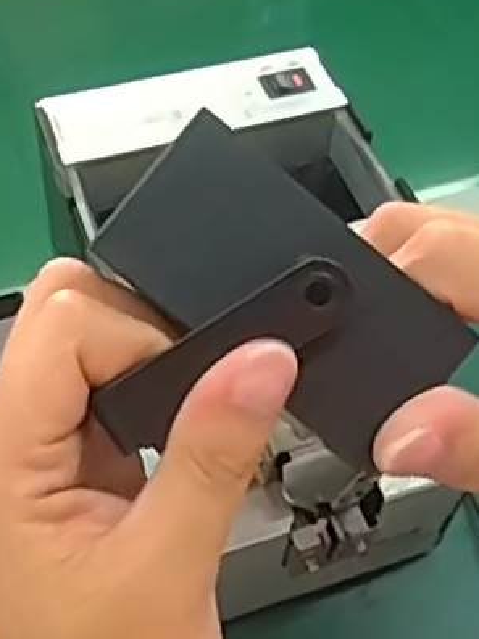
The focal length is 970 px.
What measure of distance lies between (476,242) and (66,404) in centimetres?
9.4

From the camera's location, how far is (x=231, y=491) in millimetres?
197

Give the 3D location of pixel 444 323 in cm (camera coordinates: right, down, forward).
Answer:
(4.5, 0.1, 21.6)

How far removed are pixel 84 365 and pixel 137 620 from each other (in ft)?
0.168

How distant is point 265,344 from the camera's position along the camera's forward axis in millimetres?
191

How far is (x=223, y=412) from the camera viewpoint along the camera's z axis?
194 mm

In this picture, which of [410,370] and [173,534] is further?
[410,370]

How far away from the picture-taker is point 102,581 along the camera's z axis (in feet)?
0.644

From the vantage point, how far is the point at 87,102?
1.266 feet

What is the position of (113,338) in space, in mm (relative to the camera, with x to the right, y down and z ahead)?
(-26, 4, 198)

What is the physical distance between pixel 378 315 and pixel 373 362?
0.011 meters

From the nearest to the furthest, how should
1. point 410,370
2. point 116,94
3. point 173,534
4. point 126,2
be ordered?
point 173,534, point 410,370, point 116,94, point 126,2

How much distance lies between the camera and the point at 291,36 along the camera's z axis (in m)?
0.831

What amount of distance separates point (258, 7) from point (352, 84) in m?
0.117

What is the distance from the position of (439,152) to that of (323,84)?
609 mm

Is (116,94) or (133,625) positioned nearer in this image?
(133,625)

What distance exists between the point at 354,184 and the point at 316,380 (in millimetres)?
199

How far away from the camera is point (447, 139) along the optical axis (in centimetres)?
97.2

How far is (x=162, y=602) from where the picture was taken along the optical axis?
19.5 centimetres

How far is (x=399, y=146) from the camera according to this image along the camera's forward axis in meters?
0.922

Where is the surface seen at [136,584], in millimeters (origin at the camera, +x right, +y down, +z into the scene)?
(-21, 52, 194)

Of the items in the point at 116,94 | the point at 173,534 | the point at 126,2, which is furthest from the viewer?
the point at 126,2

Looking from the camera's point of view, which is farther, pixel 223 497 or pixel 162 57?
pixel 162 57
